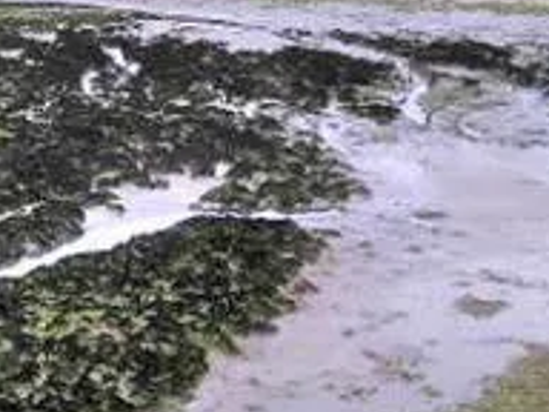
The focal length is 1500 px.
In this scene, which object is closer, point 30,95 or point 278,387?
point 278,387

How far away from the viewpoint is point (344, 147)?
83.3 feet

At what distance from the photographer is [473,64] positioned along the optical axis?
35841mm

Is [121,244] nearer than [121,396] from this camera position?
No

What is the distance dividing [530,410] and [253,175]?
33.0 ft

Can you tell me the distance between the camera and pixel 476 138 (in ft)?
86.8

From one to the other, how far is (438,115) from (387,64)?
6.95 metres

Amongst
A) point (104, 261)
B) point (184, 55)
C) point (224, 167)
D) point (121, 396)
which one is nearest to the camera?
point (121, 396)

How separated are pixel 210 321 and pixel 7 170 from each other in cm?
754

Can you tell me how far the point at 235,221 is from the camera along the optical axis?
62.0 feet

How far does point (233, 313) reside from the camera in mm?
15176

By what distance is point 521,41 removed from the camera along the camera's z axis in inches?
1602

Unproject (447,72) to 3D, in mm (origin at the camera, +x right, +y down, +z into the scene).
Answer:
(3805, -2978, 34505)

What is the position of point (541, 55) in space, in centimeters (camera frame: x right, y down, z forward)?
(634, -363, 3750)

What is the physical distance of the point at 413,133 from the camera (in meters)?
27.0

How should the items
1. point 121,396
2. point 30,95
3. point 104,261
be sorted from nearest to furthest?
1. point 121,396
2. point 104,261
3. point 30,95

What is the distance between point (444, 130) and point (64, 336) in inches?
567

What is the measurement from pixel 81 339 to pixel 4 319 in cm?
95

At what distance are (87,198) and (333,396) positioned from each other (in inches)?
311

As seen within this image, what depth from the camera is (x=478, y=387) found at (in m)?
13.5

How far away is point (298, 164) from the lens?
23351mm

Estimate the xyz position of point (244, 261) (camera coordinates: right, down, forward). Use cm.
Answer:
(-34, 62, 1695)

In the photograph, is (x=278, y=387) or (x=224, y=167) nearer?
(x=278, y=387)
